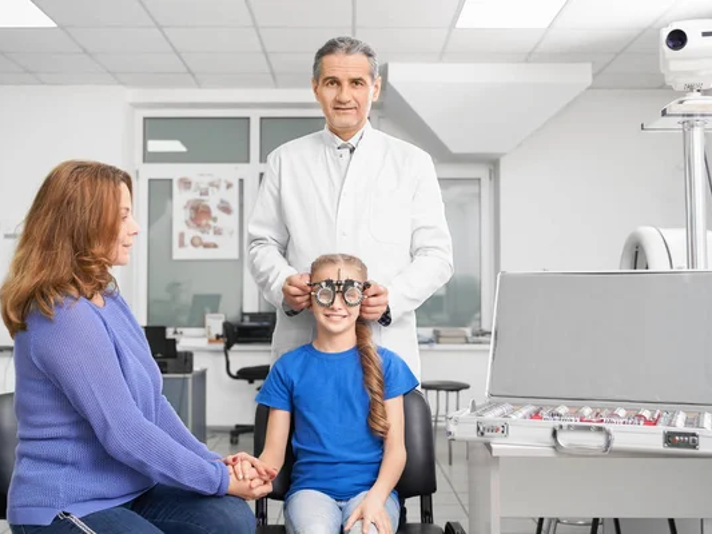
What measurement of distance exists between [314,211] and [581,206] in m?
4.74

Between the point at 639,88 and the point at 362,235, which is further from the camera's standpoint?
the point at 639,88

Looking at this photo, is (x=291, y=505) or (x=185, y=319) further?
(x=185, y=319)

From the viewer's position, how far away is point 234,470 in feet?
4.84

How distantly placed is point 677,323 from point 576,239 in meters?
4.78

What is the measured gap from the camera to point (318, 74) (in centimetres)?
180

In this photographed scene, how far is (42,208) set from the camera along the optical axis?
1.34 metres

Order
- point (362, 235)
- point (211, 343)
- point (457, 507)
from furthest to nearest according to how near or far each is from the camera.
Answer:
1. point (211, 343)
2. point (457, 507)
3. point (362, 235)

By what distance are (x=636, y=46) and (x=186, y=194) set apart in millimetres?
3698

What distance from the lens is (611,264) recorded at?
620 cm

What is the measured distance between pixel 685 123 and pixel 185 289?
5103 millimetres

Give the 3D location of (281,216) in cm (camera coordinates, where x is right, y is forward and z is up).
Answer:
(-19, 196, 13)

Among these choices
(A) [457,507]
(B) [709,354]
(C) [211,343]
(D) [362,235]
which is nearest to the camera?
(B) [709,354]

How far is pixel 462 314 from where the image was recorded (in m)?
6.54

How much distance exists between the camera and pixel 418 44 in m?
5.16

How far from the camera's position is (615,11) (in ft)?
15.0

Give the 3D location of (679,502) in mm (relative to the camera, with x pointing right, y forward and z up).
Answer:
(708, 1659, -517)

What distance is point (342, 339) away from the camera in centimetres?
174

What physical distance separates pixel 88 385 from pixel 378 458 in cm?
68

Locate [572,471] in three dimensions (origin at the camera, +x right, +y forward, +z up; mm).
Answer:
(483, 1690, -458)

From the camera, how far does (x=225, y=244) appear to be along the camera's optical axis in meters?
6.45

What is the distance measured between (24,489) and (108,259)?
0.41 metres

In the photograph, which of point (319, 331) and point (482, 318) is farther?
point (482, 318)
